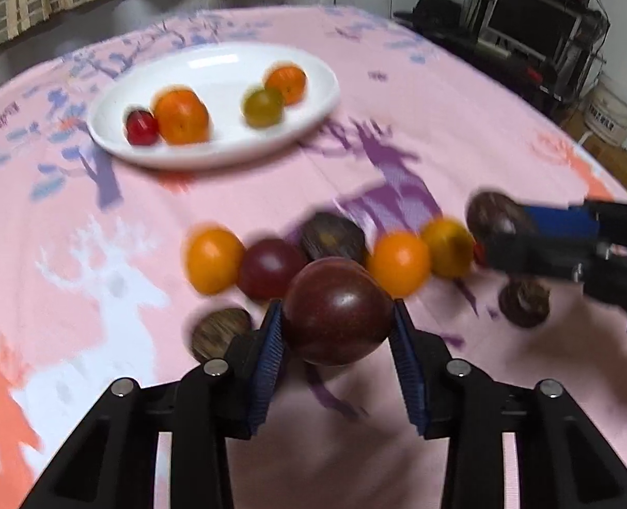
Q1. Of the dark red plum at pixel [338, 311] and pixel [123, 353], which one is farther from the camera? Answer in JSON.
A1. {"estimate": "pixel [123, 353]"}

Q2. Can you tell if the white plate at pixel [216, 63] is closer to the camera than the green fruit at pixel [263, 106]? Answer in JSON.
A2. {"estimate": false}

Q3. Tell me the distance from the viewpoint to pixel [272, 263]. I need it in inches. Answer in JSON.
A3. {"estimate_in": 6.1}

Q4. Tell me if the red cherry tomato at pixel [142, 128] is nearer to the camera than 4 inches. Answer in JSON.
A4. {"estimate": false}

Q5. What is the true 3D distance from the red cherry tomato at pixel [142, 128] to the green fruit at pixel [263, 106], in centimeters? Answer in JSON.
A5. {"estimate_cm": 10.4}

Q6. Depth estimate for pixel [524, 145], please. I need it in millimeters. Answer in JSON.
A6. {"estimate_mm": 297}

